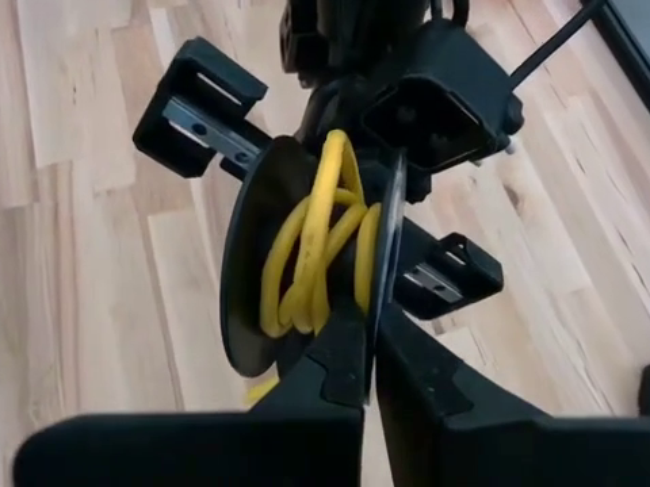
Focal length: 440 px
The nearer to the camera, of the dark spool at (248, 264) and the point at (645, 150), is the dark spool at (248, 264).
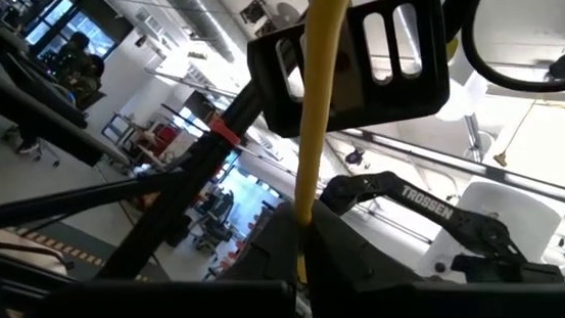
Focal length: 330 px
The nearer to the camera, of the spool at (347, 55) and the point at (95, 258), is the spool at (347, 55).
